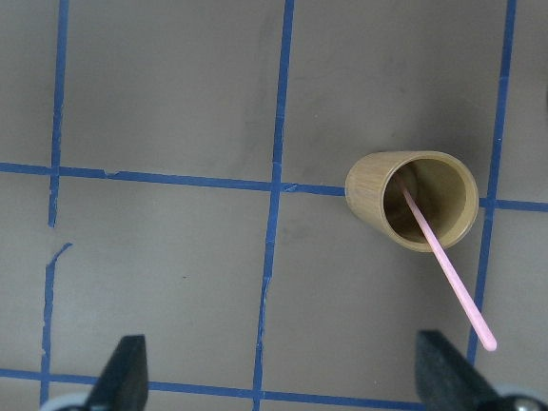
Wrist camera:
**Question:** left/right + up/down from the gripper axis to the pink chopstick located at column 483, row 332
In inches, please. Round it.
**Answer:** Move the gripper 6 inches right and 2 inches down.

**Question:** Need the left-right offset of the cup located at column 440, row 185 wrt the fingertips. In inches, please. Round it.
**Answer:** Roughly 7 inches right.

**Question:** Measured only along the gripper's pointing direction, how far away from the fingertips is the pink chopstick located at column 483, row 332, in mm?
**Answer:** Looks like 125 millimetres.

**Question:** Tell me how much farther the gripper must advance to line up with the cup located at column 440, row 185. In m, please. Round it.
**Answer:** Roughly 0.26 metres.

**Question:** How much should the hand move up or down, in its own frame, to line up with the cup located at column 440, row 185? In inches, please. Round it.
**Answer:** The gripper's vertical error to the cup located at column 440, row 185, expressed in its own frame, is 1 inch up.

